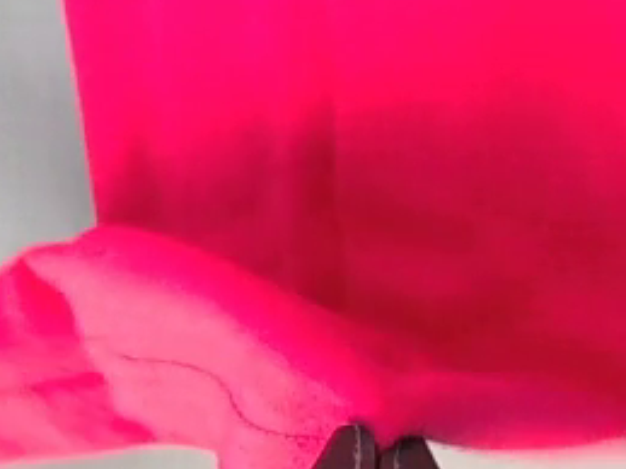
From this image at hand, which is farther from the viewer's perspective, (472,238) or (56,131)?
(56,131)

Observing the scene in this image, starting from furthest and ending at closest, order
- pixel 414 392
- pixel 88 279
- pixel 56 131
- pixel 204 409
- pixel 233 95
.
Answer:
pixel 56 131
pixel 233 95
pixel 88 279
pixel 204 409
pixel 414 392

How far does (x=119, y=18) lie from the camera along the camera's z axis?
28.7 centimetres

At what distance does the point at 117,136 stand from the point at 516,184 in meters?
0.134

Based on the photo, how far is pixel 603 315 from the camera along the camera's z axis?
0.219m

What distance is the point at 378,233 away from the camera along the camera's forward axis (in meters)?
0.252

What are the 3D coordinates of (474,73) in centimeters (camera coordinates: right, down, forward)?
(3.8, -3.7, 22.3)

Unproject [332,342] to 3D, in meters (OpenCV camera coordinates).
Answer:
(0.003, 0.019, 0.164)

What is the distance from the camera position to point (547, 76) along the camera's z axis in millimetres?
213

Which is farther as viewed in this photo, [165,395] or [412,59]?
[412,59]

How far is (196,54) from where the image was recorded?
0.895 feet

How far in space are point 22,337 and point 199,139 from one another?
8.5 centimetres

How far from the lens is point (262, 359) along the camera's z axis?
0.164 m

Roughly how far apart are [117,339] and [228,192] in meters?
0.084

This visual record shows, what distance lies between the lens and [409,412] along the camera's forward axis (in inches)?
5.62

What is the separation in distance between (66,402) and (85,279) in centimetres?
3.3

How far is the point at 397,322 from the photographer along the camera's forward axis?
0.253 metres

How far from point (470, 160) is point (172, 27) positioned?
0.097 metres

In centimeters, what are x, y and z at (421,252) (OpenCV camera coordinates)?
(2.8, 0.5, 24.5)

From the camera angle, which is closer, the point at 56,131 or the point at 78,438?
the point at 78,438

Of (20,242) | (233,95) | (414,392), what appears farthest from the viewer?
(20,242)

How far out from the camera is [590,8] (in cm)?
20.3

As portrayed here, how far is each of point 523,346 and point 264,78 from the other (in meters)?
0.099
